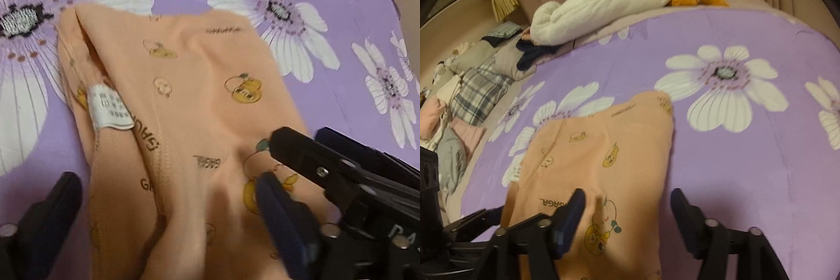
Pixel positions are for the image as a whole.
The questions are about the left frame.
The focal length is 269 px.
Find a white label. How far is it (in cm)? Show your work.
Pixel: (108, 106)
Edge pixels: (89, 114), (124, 103)
Size in the image = √((124 - 89)² + (114 - 103)²) = 37 px
Physical size ≈ 1.9 cm
Distance from the camera = focal length × physical size / size in the image = 269 × 1.9 / 37 = 13.8 cm
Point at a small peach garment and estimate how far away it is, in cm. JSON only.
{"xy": [189, 134], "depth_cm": 15.1}
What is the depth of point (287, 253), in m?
0.072
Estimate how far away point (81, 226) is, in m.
0.133
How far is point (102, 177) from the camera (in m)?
0.115
